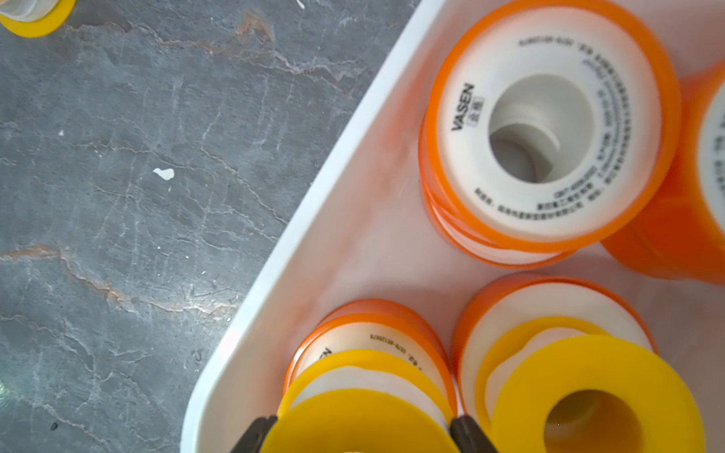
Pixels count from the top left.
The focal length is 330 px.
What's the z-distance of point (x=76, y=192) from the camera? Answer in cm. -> 18.0 centimetres.
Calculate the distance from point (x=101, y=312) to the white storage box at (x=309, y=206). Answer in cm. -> 15.6 centimetres.
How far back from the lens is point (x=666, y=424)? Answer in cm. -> 9.1 centimetres.
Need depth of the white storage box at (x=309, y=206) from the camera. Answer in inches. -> 3.7 inches.
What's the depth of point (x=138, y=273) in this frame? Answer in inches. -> 6.8 inches.
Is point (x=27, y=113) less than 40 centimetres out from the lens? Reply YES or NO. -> YES.
